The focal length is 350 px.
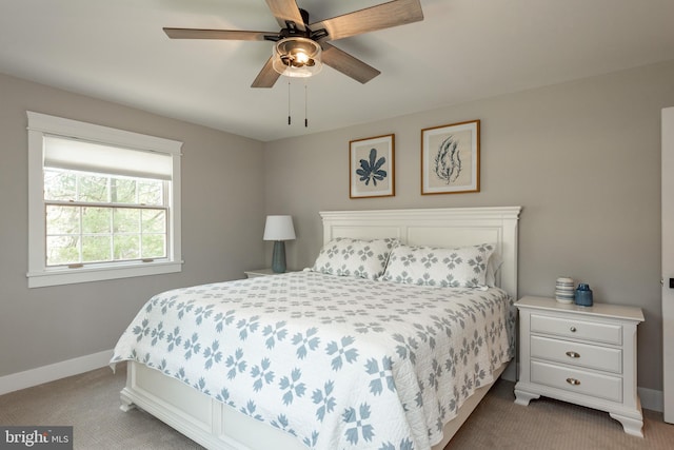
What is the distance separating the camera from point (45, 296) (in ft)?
9.28

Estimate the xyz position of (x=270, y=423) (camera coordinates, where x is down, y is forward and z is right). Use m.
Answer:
(0.88, 1.56, -0.30)

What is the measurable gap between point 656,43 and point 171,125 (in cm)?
396

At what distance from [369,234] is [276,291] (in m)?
1.51

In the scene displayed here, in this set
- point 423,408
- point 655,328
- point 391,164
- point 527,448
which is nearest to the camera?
point 423,408

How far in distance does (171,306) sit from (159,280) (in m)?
1.64

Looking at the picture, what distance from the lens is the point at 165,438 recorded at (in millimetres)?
2072

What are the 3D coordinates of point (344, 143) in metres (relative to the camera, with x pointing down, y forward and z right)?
(-0.91, 3.97, 0.09)

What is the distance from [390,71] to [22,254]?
10.2 ft

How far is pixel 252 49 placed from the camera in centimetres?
221

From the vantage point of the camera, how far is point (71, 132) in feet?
9.59

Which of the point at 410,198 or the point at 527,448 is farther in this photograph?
the point at 410,198

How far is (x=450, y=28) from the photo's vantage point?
1999mm

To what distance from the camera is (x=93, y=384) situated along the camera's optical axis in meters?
2.78

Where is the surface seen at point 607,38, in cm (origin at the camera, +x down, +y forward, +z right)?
(-111, 210, 160)

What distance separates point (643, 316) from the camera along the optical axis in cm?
236

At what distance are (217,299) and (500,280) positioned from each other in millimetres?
2243

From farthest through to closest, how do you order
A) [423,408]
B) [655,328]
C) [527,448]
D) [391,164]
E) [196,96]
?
1. [391,164]
2. [196,96]
3. [655,328]
4. [527,448]
5. [423,408]

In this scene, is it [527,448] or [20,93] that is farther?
[20,93]

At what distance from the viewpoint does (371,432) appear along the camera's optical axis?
132 cm

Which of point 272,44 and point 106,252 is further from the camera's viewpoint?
point 106,252

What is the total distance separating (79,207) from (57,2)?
1.82 meters
